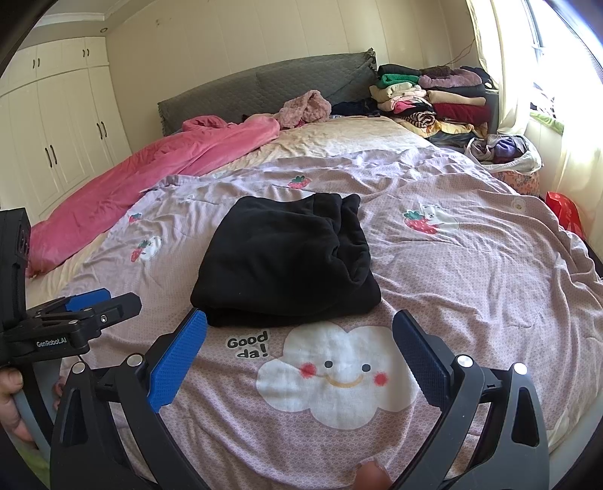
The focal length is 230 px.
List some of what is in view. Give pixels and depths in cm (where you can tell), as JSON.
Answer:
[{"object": "pink quilt", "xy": [158, 166], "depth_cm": 82.4}, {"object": "grey headboard", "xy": [264, 91], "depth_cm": 171.2}, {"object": "red bag", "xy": [565, 211]}]

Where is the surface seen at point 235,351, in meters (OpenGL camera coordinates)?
(-0.065, -0.104, -0.210)

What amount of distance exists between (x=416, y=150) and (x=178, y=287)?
0.690m

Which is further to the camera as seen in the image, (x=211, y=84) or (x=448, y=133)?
(x=211, y=84)

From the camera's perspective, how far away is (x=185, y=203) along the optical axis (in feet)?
1.809

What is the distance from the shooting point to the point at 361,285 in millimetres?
215

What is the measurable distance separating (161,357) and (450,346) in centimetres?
21.6

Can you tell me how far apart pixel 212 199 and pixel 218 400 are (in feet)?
1.551

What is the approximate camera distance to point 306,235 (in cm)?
25.0

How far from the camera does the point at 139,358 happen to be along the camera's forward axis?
6.4 centimetres

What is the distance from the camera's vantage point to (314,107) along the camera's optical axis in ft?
4.930

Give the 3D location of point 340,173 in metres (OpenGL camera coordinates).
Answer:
(0.089, 0.164, -0.488)

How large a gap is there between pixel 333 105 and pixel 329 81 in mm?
248

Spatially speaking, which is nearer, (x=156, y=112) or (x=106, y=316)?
(x=106, y=316)

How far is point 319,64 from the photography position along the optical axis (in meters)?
1.567

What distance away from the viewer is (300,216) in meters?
0.278

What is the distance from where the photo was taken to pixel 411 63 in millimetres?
1567

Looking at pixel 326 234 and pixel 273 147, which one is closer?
pixel 326 234
